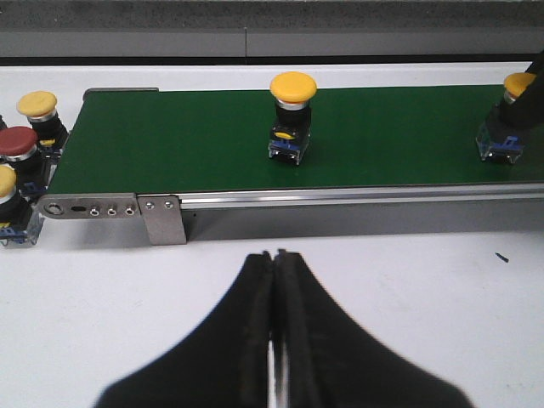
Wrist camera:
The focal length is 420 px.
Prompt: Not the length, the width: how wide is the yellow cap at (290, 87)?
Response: I'd say 3.7 centimetres.

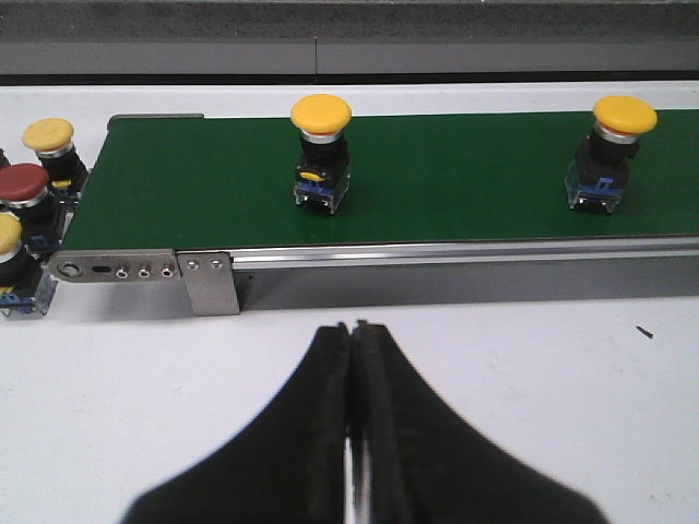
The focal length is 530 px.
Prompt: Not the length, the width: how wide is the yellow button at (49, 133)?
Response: I'd say 3.6 centimetres.

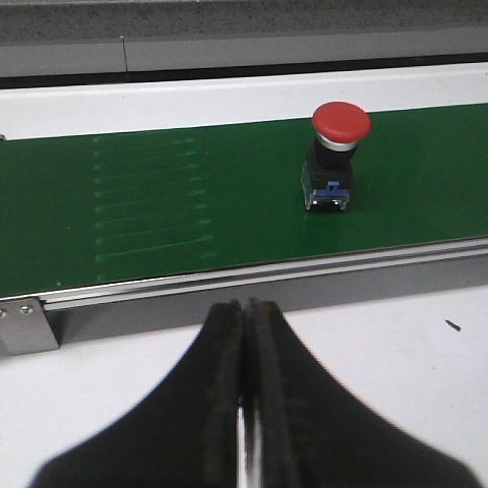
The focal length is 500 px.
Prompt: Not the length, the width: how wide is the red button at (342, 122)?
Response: I'd say 3.5 centimetres.

